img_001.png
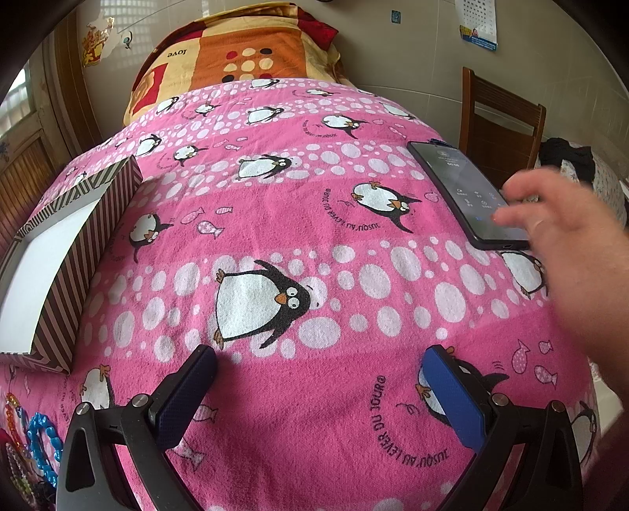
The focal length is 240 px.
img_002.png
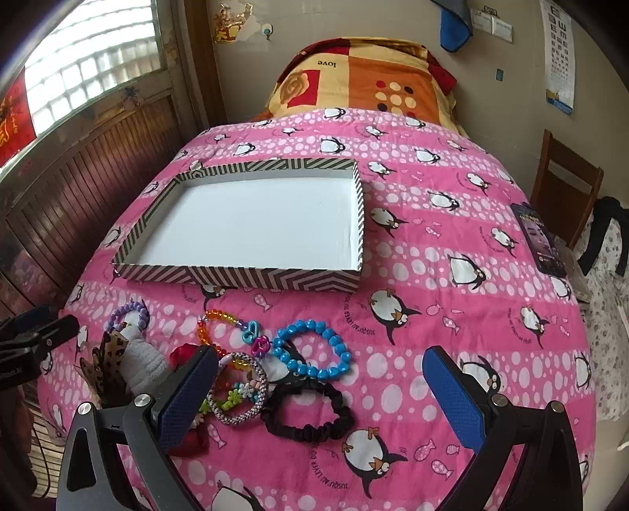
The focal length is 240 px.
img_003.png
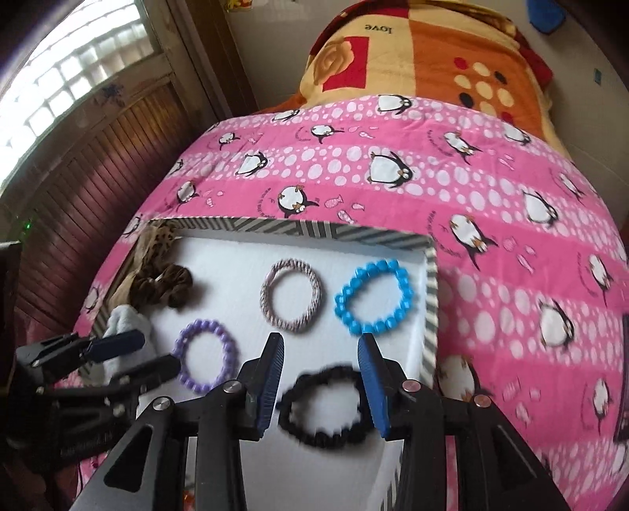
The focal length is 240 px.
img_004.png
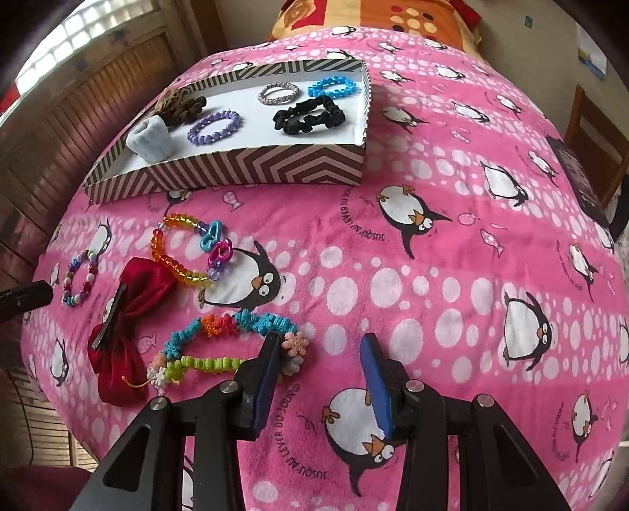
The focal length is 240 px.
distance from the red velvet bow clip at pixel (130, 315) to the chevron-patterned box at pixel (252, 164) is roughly 13.3 centimeters
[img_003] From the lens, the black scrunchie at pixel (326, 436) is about 13.0 centimeters away.
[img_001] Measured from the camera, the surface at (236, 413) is 9.0 centimeters away.
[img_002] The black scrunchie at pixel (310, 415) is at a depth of 17.6 centimeters.
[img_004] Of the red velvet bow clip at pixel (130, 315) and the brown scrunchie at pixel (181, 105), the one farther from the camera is the brown scrunchie.
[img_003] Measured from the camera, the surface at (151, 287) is 21.7 centimeters away.
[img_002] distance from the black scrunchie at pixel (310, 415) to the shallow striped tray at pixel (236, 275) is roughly 14.8 centimeters
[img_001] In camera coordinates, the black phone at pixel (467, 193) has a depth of 17.5 centimeters.
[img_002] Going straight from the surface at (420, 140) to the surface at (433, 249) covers 31.6 centimeters.
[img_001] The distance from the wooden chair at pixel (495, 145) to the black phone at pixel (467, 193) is 72.0 centimeters.
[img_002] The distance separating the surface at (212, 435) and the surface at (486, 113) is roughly 108.9 centimeters.
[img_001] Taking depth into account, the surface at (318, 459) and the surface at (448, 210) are 19.0 centimeters apart.
